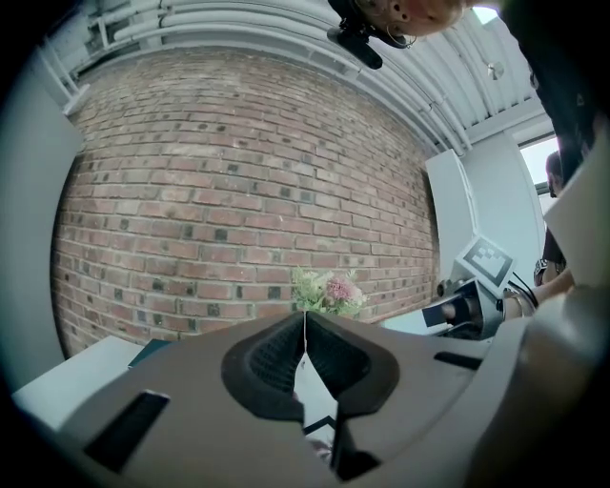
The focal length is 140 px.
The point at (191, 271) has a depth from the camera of 37.2cm.
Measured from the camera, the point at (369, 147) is 77.1cm away.
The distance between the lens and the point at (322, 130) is 63.5cm.
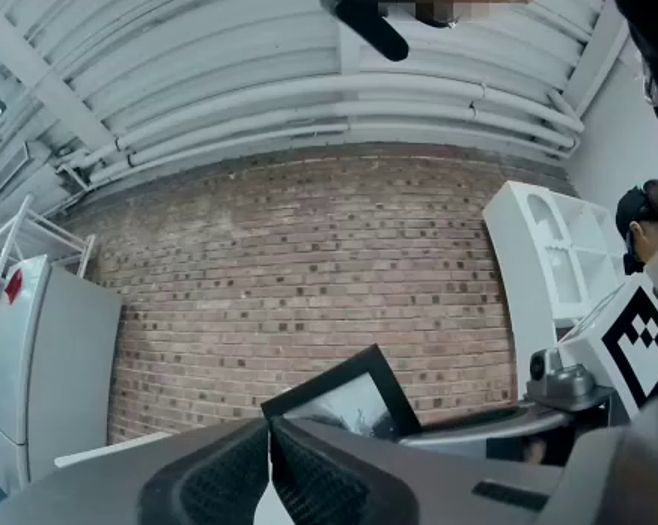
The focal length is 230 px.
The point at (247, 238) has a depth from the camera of 127.3cm.
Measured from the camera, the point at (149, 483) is 2.8cm away.
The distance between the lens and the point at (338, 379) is 16.1cm.
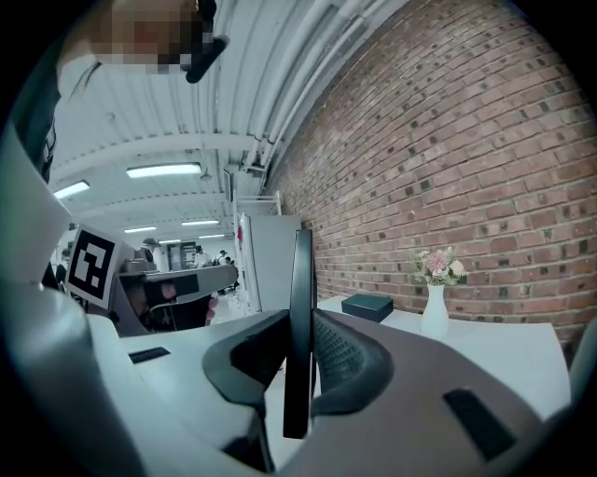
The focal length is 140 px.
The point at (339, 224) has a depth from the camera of 103.3cm.
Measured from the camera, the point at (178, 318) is 13.4cm away.
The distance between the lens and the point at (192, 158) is 185.3cm.
